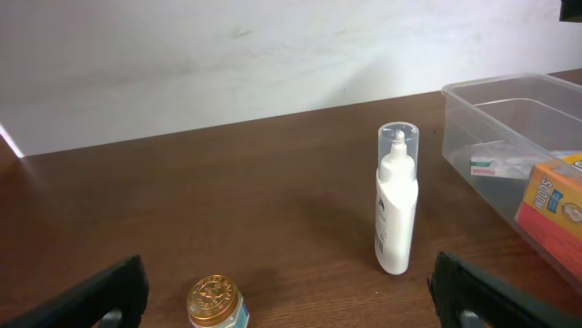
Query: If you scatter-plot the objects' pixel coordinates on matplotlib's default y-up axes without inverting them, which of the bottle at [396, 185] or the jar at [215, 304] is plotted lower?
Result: the bottle
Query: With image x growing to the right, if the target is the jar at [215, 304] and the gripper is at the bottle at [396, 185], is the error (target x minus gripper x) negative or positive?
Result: negative
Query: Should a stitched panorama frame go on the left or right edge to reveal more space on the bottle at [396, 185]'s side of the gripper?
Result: right
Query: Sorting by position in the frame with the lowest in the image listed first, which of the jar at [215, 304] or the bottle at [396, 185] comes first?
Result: the jar
